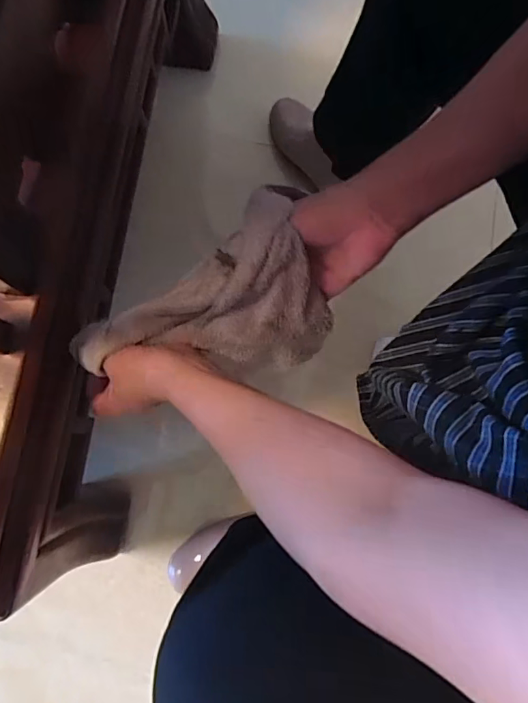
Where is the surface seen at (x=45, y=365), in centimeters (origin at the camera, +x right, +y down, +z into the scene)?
(-21.8, 1.3, 49.0)

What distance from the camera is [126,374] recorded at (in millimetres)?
415

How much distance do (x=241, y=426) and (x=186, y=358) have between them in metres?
0.110

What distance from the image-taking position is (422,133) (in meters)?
0.346

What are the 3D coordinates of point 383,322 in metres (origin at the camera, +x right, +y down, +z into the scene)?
(0.180, -0.047, 0.772)

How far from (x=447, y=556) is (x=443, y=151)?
10.27 inches

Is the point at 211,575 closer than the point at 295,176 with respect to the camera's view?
Yes

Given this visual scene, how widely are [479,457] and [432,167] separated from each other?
0.193 meters

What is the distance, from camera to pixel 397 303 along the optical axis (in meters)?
0.765

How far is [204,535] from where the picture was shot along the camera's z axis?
708 millimetres

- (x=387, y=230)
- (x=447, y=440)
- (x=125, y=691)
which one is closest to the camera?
(x=447, y=440)

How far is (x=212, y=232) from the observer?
985 mm

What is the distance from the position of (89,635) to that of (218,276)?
0.578 meters

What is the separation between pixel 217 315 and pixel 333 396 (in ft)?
1.340

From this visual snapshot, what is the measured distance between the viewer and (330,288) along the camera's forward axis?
1.373 feet

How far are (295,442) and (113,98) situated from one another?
1.726ft

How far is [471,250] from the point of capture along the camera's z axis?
724 mm

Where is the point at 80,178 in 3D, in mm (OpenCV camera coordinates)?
(-215, -203, 567)

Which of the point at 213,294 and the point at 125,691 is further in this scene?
the point at 125,691

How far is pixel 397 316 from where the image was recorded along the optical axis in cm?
77.0

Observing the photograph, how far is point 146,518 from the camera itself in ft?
2.387

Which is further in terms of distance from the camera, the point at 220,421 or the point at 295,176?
the point at 295,176

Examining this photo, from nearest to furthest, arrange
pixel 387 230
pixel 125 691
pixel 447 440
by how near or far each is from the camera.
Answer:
pixel 447 440 → pixel 387 230 → pixel 125 691
